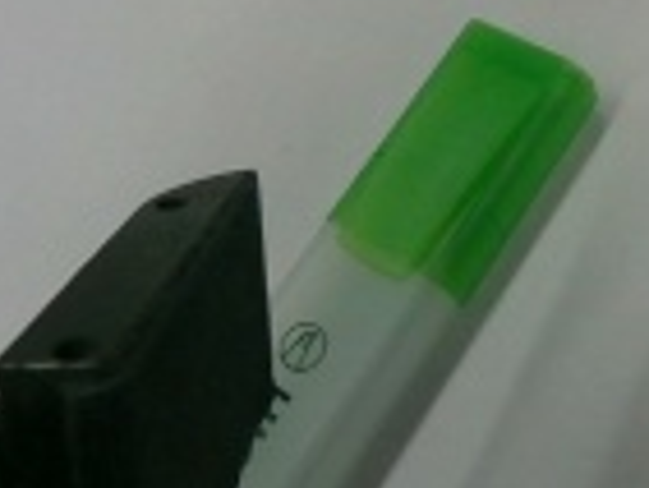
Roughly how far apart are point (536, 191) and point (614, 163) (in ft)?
0.046

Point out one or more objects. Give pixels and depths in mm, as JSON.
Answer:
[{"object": "bright green cap", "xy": [471, 158], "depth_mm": 145}, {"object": "highlighter", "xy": [388, 306], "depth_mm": 143}]

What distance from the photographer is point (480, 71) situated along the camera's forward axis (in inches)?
5.91

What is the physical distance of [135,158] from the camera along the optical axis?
0.187 meters

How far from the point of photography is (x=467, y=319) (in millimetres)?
151

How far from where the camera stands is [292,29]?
185 millimetres

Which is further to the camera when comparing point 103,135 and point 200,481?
point 103,135

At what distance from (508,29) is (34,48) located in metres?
0.096

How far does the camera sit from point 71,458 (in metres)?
0.072

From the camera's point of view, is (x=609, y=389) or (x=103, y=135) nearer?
(x=609, y=389)

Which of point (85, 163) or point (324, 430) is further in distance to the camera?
point (85, 163)

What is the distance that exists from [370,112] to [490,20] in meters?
0.026

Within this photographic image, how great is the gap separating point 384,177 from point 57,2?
0.096m

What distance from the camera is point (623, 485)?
0.439 feet

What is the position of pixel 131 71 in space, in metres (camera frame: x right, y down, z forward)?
(-0.035, -0.033, 0.196)

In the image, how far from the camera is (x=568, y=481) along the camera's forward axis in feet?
0.450

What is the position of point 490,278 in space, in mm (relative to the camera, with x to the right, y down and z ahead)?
(26, 5, 152)

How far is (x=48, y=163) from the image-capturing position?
0.194m
